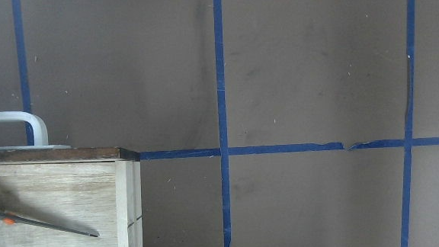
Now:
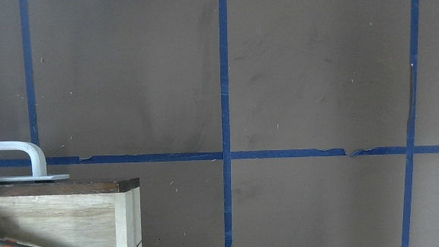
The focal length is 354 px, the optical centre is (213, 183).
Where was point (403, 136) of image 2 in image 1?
[401, 129]
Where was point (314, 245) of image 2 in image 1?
[314, 236]
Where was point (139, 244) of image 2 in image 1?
[139, 219]
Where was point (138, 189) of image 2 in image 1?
[138, 164]
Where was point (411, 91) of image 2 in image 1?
[407, 85]
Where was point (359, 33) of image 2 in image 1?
[356, 29]
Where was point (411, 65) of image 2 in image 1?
[408, 56]
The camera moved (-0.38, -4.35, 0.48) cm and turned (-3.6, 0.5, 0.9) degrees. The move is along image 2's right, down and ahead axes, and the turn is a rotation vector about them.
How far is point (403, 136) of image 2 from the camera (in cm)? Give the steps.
In image 1: (401, 129)
Lens distortion: small
With the camera's turn undone = (401, 129) rotated by (3.6, -0.5, -0.9) degrees = (398, 103)
Parallax in y = 103 - 136 = -33 px
Pixels from centre = 103 - 183 = -80 px
Depth = (focal length * move down - pixels from centre * move ahead) / parallax = (354 * (-4.35) - (-80) * 0.48) / (-33) = (-1539.9 - (-38.4)) / (-33) = -1501.5 / (-33) = 45.5 cm
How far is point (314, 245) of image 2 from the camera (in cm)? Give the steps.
In image 1: (314, 236)
Lens distortion: small
With the camera's turn undone = (314, 236) rotated by (3.6, -0.5, -0.9) degrees = (311, 212)
Parallax in y = 212 - 245 = -33 px
Pixels from centre = 212 - 183 = 29 px
Depth = (focal length * move down - pixels from centre * move ahead) / parallax = (354 * (-4.35) - 29 * 0.48) / (-33) = (-1539.9 - 13.92) / (-33) = -1553.82 / (-33) = 47.1 cm
